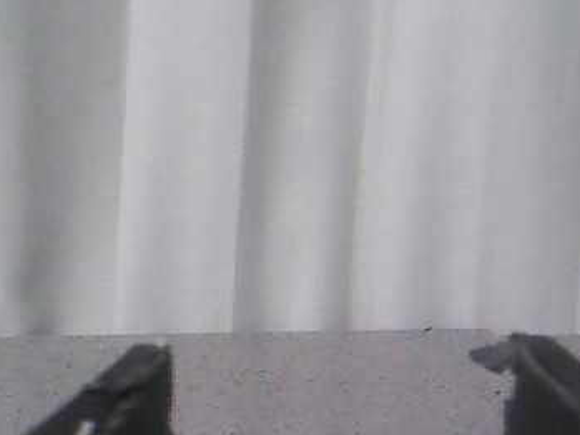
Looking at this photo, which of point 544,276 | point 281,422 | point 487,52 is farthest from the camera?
point 544,276

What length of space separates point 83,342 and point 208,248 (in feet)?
0.387

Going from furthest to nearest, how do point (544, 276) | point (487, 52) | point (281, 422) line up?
point (544, 276) > point (487, 52) > point (281, 422)

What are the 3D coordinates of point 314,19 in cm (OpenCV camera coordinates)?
(1.8, -14.6, 60.1)

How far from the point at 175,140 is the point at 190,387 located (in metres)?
0.180

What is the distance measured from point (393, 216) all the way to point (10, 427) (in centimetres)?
30.1

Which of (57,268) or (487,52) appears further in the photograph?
(57,268)

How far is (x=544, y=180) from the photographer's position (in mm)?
608

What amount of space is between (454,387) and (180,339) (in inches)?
8.52

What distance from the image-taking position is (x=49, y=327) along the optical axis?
2.169ft

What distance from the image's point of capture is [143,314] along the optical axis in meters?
0.653

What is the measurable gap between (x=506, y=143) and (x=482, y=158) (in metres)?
0.020

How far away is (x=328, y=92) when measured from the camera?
2.016 feet

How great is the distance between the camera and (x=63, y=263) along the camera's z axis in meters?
0.650

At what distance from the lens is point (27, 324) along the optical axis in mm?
657

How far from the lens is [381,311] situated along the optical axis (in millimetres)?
650

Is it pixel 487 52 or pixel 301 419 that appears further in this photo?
pixel 487 52

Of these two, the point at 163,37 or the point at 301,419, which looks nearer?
the point at 301,419

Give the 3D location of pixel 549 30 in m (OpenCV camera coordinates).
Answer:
(0.188, -0.135, 0.582)

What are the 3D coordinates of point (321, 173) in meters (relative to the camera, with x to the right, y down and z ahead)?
(0.024, -0.034, 0.628)

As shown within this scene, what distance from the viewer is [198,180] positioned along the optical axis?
0.619 metres

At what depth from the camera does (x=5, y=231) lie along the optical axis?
0.628 m

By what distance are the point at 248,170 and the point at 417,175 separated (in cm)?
12.8
